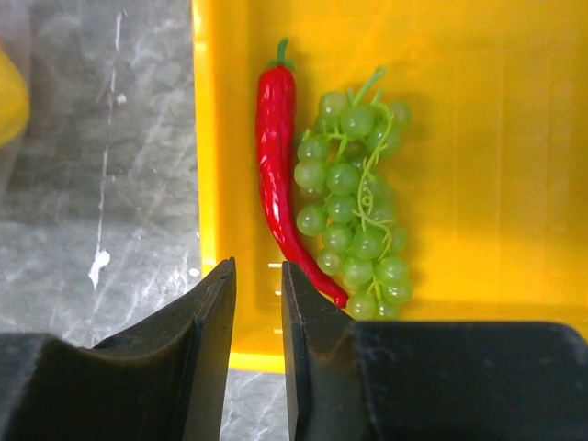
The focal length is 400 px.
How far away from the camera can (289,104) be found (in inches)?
9.75

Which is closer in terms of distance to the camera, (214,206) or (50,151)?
(214,206)

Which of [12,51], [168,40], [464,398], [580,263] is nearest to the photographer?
[464,398]

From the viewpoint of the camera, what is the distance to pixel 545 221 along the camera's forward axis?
249 millimetres

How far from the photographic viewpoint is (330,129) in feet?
0.807

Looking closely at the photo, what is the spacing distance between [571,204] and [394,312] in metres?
0.124

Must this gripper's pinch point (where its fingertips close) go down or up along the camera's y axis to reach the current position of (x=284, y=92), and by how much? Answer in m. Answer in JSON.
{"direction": "up", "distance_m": 0.097}

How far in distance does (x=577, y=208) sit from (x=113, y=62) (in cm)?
32.9

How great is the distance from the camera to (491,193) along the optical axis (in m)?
0.253

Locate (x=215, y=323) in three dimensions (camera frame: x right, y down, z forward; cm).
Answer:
(-2.0, 2.6, 9.9)

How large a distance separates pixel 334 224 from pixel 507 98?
130mm

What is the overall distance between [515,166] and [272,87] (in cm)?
15.7

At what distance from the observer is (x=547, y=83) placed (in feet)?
0.792

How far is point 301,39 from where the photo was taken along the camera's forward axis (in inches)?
10.38

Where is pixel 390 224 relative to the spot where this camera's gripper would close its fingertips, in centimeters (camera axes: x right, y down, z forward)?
(6.9, -1.6, 8.7)

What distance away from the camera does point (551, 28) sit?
238 millimetres

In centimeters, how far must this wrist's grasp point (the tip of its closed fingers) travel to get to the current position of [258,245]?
13.0

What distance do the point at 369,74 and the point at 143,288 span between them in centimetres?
22.7

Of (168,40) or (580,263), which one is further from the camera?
(168,40)

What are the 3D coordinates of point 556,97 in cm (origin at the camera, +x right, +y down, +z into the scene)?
(15.5, -7.3, 24.1)

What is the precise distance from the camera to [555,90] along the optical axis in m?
0.241

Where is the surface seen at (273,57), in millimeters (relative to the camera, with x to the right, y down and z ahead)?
(-14, -110, 268)

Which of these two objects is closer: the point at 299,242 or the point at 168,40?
the point at 299,242

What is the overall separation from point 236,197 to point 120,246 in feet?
0.396

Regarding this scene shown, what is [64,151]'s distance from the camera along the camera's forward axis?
30.7 cm

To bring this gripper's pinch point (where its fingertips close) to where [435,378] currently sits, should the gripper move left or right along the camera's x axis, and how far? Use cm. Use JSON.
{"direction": "right", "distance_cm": 2.4}

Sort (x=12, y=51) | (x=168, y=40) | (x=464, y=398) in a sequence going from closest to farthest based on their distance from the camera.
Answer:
1. (x=464, y=398)
2. (x=168, y=40)
3. (x=12, y=51)
